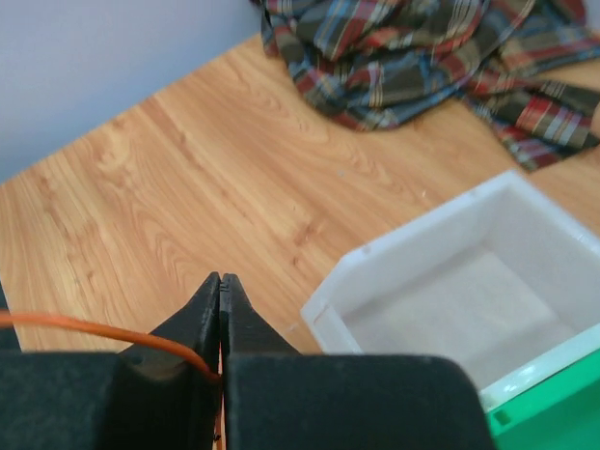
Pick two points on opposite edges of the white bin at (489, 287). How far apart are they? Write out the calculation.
Physical size ≈ 12.2 cm
Edge pixels: (429, 213), (527, 387)
Size in the image = √((527 - 429)² + (387 - 213)²) = 200 px
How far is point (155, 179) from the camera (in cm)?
48.2
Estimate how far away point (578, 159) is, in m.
0.38
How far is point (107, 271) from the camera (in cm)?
42.2
